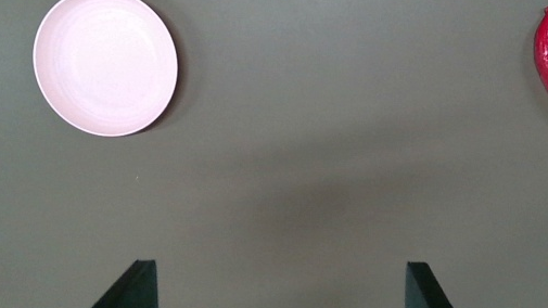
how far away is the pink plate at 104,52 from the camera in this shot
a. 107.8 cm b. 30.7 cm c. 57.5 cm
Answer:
c. 57.5 cm
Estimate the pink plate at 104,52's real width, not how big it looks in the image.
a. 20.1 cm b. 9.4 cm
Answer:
a. 20.1 cm
